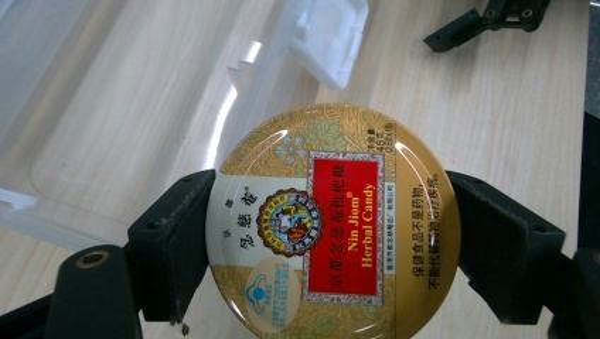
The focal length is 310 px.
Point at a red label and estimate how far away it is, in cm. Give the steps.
Position in the image: (343, 269)
Edge pixels: (342, 292), (348, 159)
Size in the image = sqrt((348 - 342)**2 + (292 - 159)**2) = 133 px
True size ~ 3.5 cm
Depth = focal length * true size / size in the image = 310 * 3.5 / 133 = 8.2 cm
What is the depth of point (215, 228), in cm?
8.3
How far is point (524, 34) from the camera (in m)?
0.264
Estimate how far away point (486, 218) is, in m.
0.078
